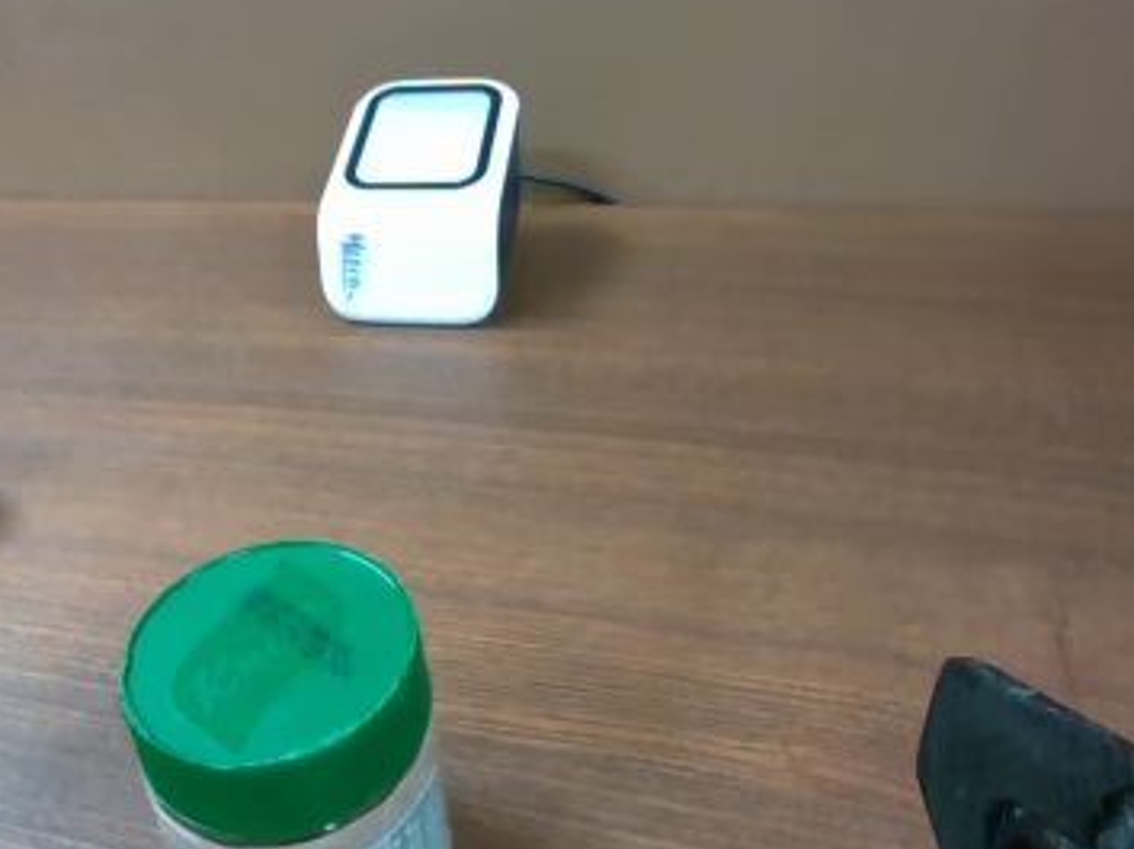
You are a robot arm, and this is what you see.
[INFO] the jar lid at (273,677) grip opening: 6.0 centimetres.
